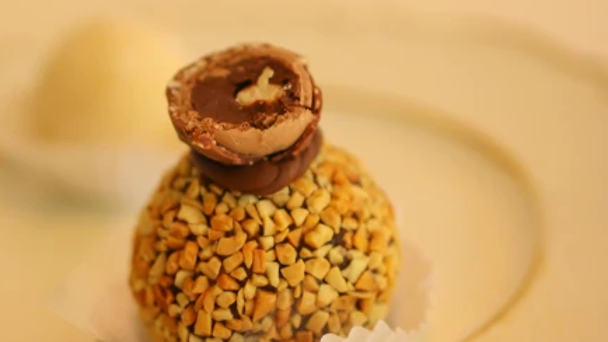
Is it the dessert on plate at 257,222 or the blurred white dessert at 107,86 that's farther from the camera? The blurred white dessert.
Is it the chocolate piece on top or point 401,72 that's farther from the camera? Point 401,72.
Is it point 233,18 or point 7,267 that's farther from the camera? Point 233,18.
